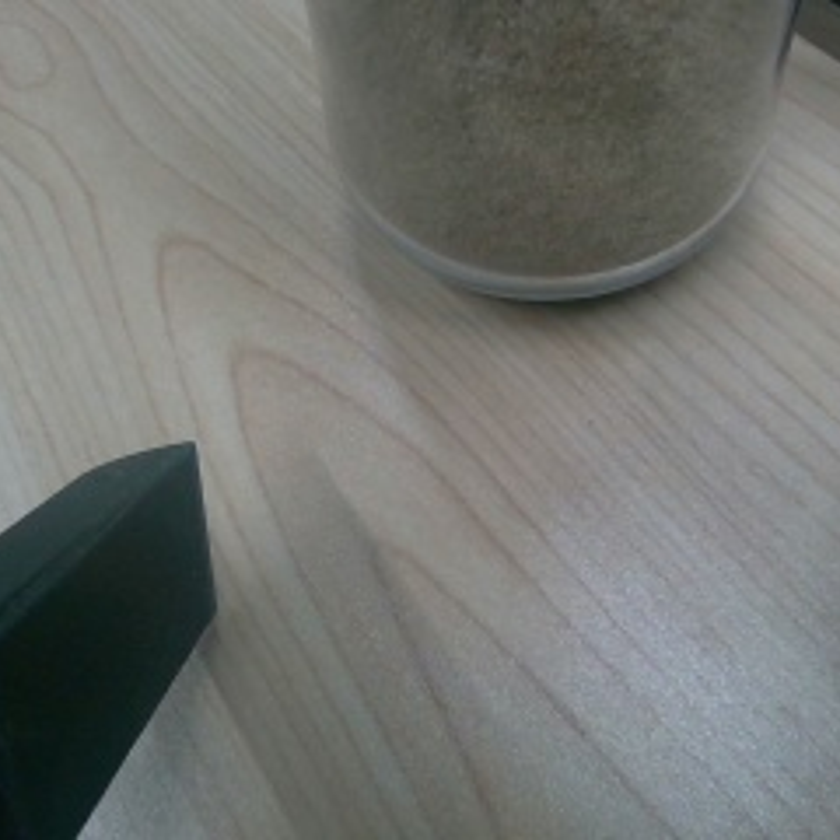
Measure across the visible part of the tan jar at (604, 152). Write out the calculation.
Real size ≈ 7.3 cm
Edges: (334, 152), (761, 152)
Apparent size = 761 − 334 = 427 px
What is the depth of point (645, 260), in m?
0.131
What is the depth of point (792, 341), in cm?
13.7
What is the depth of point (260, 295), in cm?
14.7
